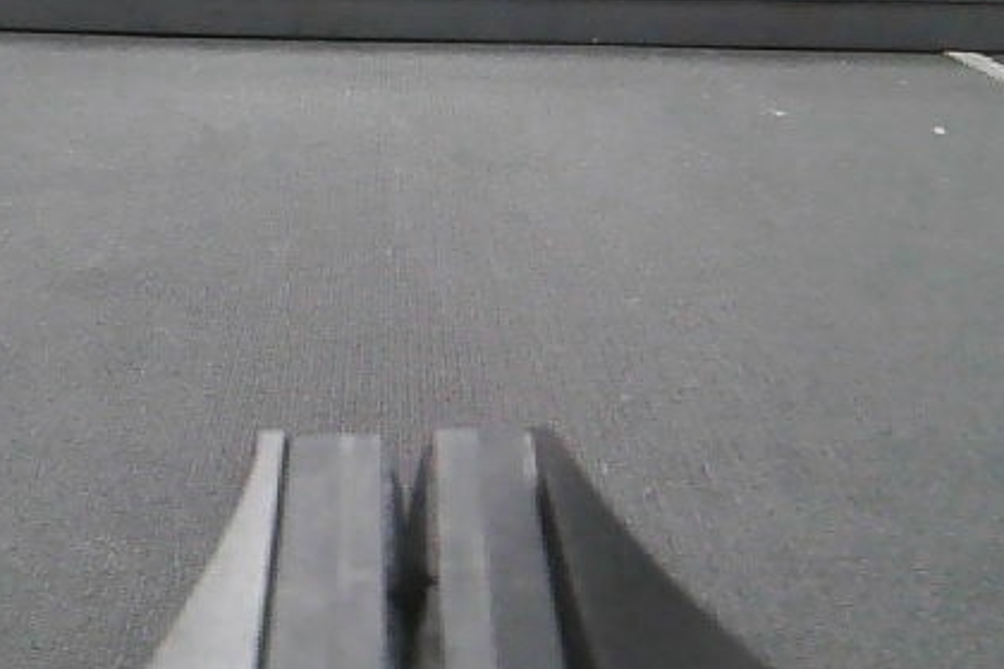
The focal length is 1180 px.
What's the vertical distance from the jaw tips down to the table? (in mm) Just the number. 153
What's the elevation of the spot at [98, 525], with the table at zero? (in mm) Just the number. 0
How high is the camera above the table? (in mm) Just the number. 225
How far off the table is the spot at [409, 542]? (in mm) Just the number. 162
